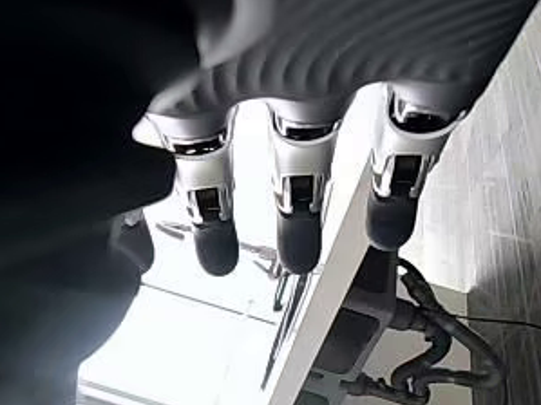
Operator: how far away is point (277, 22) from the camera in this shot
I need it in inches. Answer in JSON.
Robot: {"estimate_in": 3.3}
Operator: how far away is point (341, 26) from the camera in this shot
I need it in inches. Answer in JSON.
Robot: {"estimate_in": 3.5}
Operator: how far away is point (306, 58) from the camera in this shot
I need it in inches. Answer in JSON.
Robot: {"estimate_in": 3.7}
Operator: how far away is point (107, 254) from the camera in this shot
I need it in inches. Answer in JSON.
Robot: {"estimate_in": 2.6}
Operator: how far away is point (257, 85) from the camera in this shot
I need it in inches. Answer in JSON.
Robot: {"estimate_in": 3.9}
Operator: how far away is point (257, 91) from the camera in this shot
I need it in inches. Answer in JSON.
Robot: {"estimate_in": 4.0}
